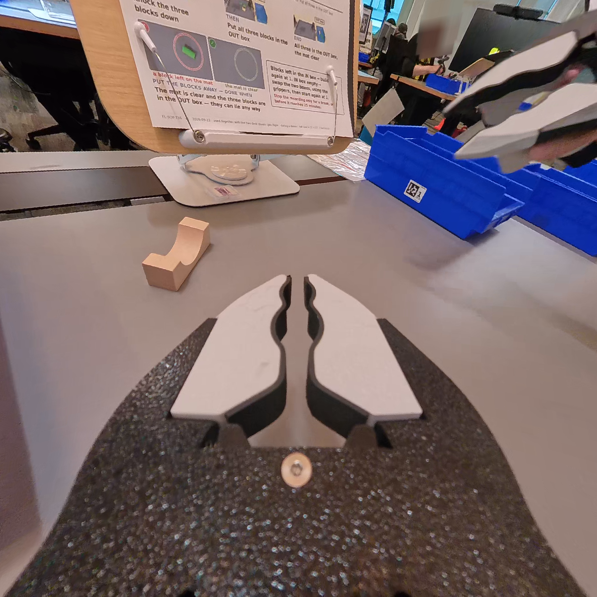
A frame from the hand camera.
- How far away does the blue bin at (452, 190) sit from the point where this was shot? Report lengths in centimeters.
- 45.0 centimeters from the camera.
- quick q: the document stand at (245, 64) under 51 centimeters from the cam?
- Yes
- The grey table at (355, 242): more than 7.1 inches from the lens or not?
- Yes
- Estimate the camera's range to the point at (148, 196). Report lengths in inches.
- 14.2 inches or so.
